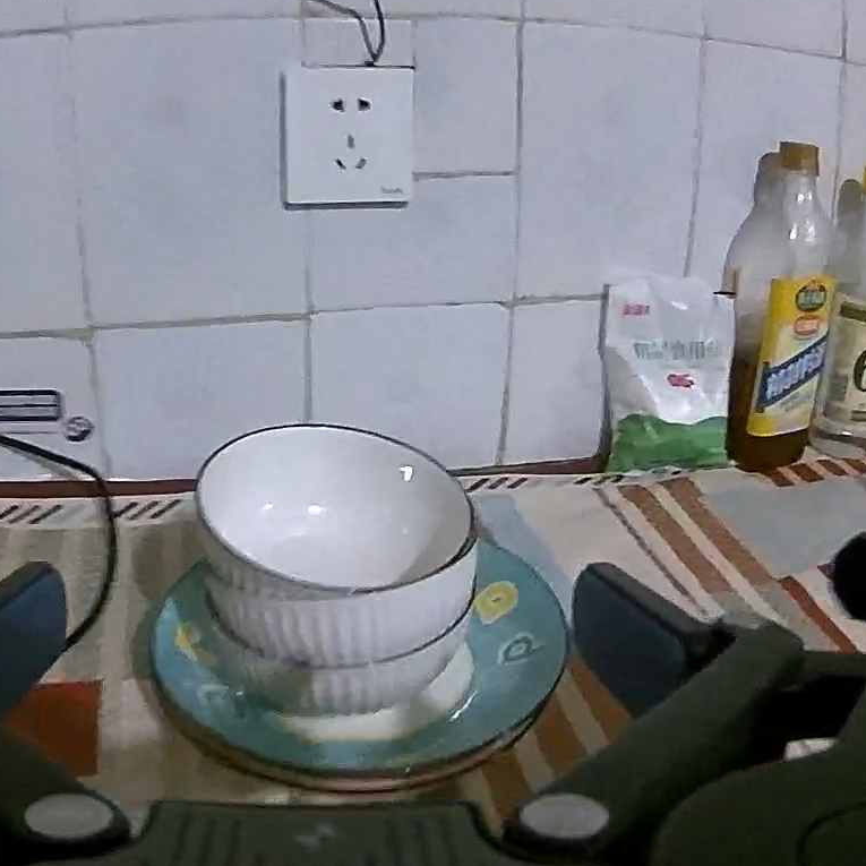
* **the socket seen at <348, 122>_width (millimeters):** 88
* **farther one between the white bowl seen at <285, 685> and the striped cloth:** striped cloth
* **spatial distance the white bowl seen at <285, 685> to the socket seen at <348, 122> (millimeters):** 366
